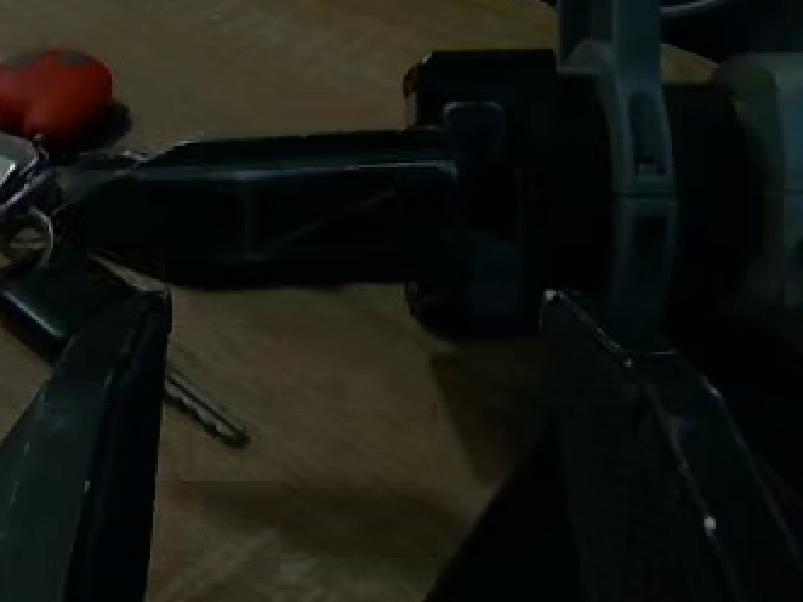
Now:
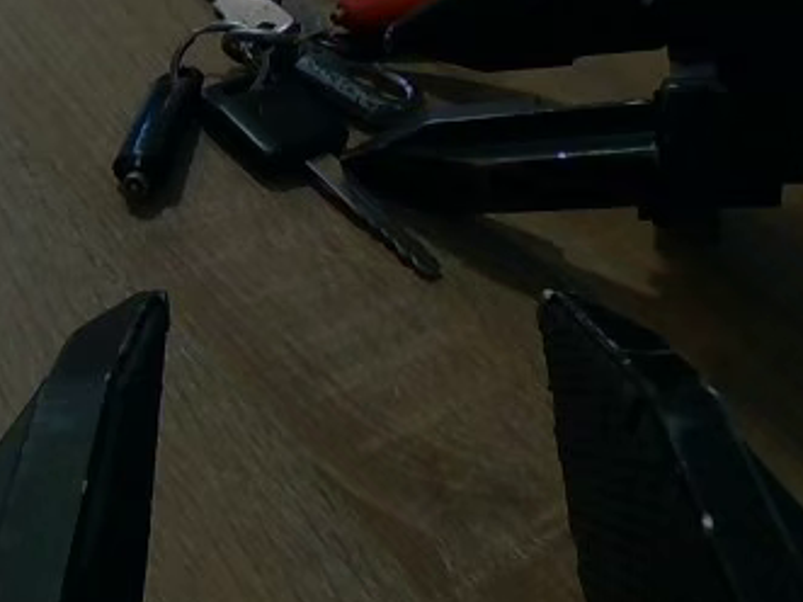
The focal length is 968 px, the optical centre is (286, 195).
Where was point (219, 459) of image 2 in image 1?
out of view
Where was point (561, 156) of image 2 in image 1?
moved
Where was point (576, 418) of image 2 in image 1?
on the gripper
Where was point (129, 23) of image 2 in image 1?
out of view
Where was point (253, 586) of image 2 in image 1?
out of view
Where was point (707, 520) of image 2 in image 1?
on the gripper
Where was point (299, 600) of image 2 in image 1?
out of view
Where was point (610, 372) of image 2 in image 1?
on the gripper
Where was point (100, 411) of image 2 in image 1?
on the gripper
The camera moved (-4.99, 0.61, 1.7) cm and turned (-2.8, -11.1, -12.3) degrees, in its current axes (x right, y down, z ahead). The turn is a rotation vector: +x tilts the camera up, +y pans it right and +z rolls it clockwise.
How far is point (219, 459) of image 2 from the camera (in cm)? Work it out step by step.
Match in image 1: out of view, so can't triangulate
Depth by eye ≈ 17.9 cm
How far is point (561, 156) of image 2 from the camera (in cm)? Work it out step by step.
Match in image 1: it moved, so can't triangulate
Depth by eye ≈ 21.3 cm
